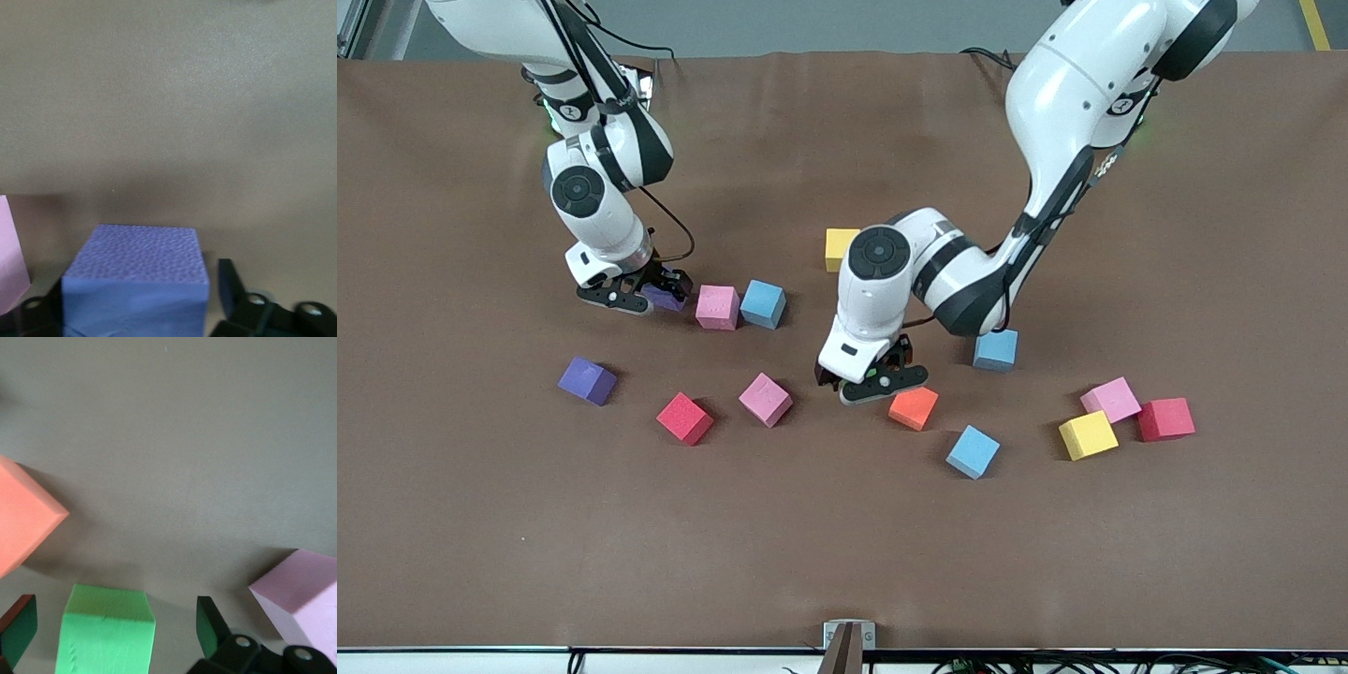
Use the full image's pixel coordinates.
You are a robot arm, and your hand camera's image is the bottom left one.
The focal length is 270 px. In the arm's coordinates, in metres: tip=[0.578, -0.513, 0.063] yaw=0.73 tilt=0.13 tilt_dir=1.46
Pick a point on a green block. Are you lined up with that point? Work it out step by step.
Green block: pixel (107, 632)
Spot straight below the gripper: (114, 582)
Gap right in the image ≈ -0.006 m
Gap up in the image ≈ -0.016 m
Image right, in the arm's axes = (cos(yaw), sin(yaw)) = (cos(0.73), sin(0.73)) = (0.745, 0.667)
Image up, in the arm's axes = (-sin(yaw), cos(yaw)) = (-0.667, 0.745)
Move = gap right × image right + gap up × image up = -0.006 × (0.745, 0.667) + (-0.016) × (-0.667, 0.745) = (0.006, -0.016) m
Target = tip + move = (0.578, -0.513) + (0.006, -0.016) = (0.584, -0.529) m
Distance to move = √(0.006² + (-0.016)²) = 0.017 m
Lined up (within 0.02 m)? 0.017 < 0.02, so yes
